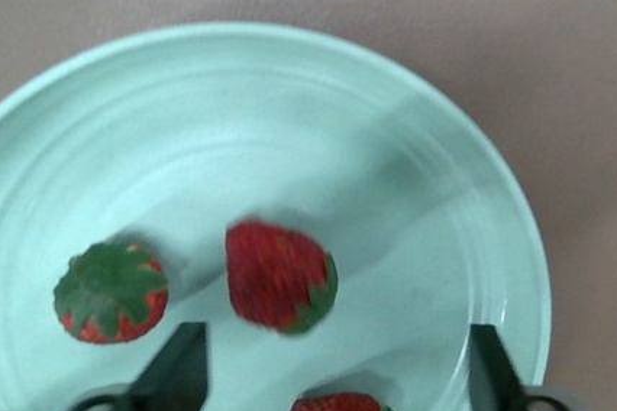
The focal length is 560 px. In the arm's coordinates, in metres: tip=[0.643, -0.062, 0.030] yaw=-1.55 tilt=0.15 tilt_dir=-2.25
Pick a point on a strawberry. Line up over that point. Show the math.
Strawberry: pixel (280, 272)
Going straight down, the gripper lands at: (334, 309)
Offset right in the picture ≈ -0.018 m
Offset up in the picture ≈ 0.015 m
Picture right, in the arm's axes = (cos(yaw), sin(yaw)) = (cos(-1.55), sin(-1.55)) = (0.021, -1.000)
Picture up, in the arm's axes = (-sin(yaw), cos(yaw)) = (1.000, 0.021)
Move = offset right × picture right + offset up × picture up = -0.018 × (0.021, -1.000) + 0.015 × (1.000, 0.021) = (0.015, 0.018) m
New position = tip + move = (0.643, -0.062) + (0.015, 0.018) = (0.658, -0.044) m
Distance to move = √(0.015² + 0.018²) = 0.023 m
Lined up already (within 0.02 m)? 0.023 ≥ 0.02, so no
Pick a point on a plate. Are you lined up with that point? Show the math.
Plate: pixel (174, 133)
Going straight down, the gripper lands at: (334, 309)
Offset right in the picture ≈ -0.049 m
Offset up in the picture ≈ 0.059 m
Picture right, in the arm's axes = (cos(yaw), sin(yaw)) = (cos(-1.55), sin(-1.55)) = (0.021, -1.000)
Picture up, in the arm's axes = (-sin(yaw), cos(yaw)) = (1.000, 0.021)
Move = offset right × picture right + offset up × picture up = -0.049 × (0.021, -1.000) + 0.059 × (1.000, 0.021) = (0.058, 0.050) m
New position = tip + move = (0.643, -0.062) + (0.058, 0.050) = (0.701, -0.012) m
Distance to move = √(0.058² + 0.050²) = 0.077 m
Lined up (within 0.02 m)? 0.077 ≥ 0.02, so no
